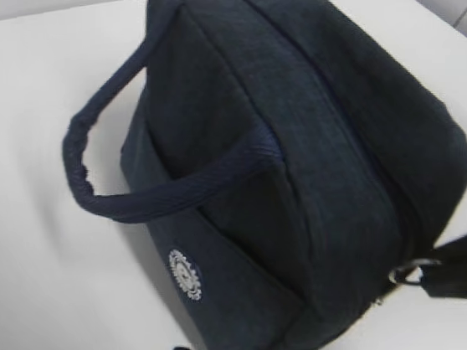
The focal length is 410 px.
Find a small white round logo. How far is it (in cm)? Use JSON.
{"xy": [185, 275], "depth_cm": 26.4}
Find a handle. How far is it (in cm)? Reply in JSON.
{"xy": [256, 152], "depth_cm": 18.2}
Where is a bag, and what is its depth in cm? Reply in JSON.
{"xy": [296, 171], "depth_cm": 17.9}
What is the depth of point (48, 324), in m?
0.300
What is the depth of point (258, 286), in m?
0.208
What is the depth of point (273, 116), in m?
0.189
